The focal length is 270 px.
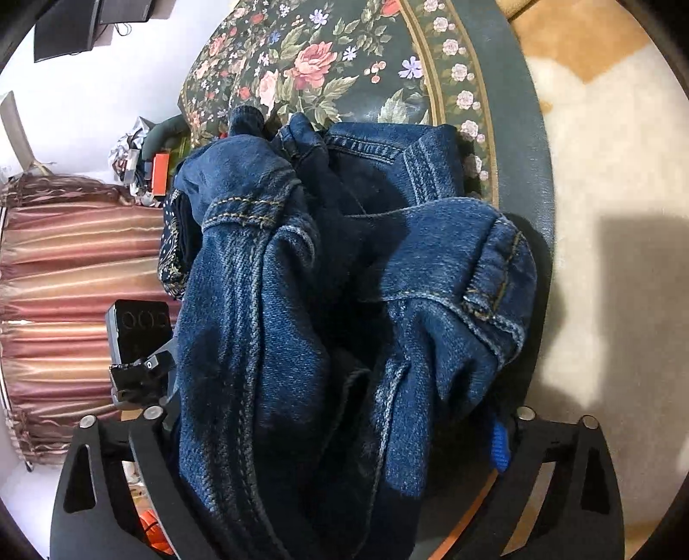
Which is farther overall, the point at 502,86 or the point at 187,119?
the point at 187,119

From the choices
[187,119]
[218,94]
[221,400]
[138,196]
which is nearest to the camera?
[221,400]

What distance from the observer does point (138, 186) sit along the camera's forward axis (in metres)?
1.39

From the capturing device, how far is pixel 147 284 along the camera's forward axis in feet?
5.04

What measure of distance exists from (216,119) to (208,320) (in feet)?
2.04

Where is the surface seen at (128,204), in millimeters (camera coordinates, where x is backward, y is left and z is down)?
(-1494, 1612, -626)

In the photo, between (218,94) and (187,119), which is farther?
(187,119)

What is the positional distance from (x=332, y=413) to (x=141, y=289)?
200.3 cm

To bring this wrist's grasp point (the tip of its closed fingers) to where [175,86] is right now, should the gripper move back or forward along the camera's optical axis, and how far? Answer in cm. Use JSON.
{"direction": "forward", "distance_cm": 87.3}

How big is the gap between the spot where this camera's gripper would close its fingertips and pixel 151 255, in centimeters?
197.8

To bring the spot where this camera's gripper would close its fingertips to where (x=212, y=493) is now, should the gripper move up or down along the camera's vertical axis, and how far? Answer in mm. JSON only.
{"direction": "down", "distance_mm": 17}

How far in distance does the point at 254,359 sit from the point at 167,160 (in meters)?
1.71

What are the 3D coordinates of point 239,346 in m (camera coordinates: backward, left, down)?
(-0.066, 0.026, 0.016)

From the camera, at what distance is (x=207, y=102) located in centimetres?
45.9

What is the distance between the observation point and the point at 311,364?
66 mm

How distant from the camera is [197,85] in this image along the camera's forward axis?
459 mm

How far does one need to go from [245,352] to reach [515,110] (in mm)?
141

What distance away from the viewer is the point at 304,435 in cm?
6.4

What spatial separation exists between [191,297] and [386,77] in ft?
0.55

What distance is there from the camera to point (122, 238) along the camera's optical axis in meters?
1.42

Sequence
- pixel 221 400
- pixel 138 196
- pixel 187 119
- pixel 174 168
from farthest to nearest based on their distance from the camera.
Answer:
1. pixel 138 196
2. pixel 174 168
3. pixel 187 119
4. pixel 221 400

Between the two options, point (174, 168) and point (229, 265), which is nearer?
point (229, 265)

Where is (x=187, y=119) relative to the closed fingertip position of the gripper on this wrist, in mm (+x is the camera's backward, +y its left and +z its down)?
(-400, 409, -488)

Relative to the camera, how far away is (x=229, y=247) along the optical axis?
0.07 metres

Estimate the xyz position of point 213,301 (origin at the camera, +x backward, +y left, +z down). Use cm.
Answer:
(-6.9, 3.5, 0.4)

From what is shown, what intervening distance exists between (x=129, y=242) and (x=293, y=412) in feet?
6.77

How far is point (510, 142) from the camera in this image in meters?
0.09
